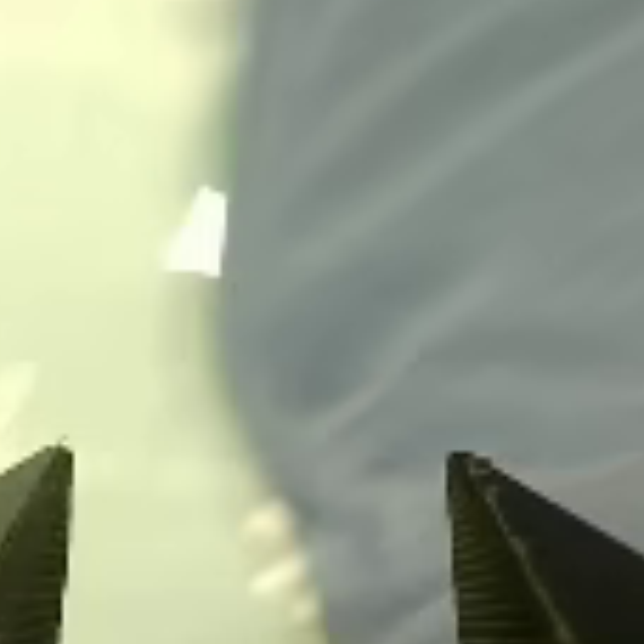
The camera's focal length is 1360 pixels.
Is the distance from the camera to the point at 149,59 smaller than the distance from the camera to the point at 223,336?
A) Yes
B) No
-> A
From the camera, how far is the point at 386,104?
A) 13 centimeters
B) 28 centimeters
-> B
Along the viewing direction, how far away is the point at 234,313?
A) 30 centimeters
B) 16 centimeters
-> A
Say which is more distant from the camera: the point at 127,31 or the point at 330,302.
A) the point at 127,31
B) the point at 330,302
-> B
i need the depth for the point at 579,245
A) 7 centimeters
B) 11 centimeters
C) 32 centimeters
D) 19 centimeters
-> C
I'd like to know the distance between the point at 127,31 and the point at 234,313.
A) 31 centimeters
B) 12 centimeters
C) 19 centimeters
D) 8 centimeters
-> D
